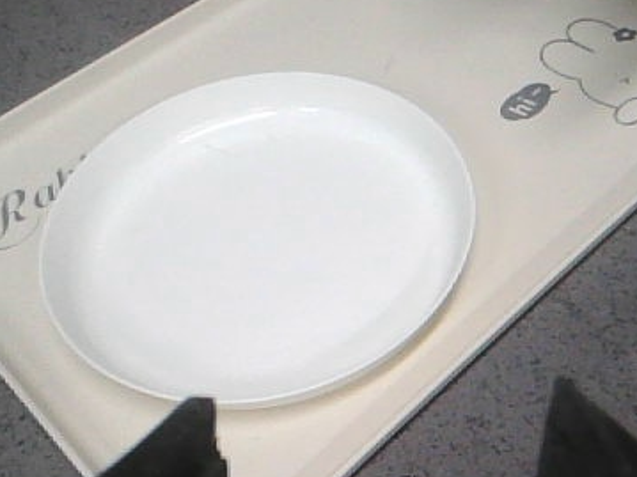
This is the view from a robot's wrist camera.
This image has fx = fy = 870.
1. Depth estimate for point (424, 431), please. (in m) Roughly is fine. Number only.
0.32
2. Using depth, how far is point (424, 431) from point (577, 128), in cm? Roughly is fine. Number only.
17
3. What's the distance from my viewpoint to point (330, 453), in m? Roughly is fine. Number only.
0.32
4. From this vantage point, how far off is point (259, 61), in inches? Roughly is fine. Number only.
19
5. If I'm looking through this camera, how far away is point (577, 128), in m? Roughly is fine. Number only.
0.40
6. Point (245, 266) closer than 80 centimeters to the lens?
Yes.
